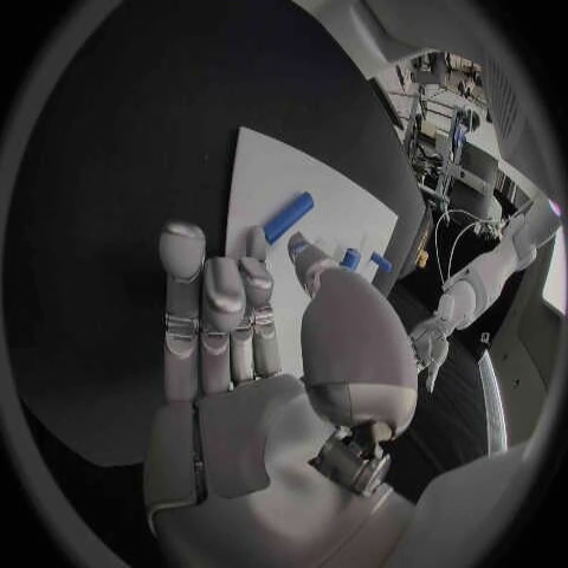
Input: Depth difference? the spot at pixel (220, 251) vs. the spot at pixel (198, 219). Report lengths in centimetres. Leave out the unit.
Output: 2.2
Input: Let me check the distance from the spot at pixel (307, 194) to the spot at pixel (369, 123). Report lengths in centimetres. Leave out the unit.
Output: 13.3
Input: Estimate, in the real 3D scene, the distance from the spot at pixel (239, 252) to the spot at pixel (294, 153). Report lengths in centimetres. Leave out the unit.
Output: 8.3
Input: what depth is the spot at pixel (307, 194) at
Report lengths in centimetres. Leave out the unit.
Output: 13.8
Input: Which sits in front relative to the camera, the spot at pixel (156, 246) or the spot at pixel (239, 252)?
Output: spot at pixel (156, 246)
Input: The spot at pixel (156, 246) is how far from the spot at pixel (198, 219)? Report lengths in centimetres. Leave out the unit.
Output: 3.7
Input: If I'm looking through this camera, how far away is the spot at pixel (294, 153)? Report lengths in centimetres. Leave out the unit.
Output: 11.8
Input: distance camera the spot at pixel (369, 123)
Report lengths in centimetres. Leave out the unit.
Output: 14.5
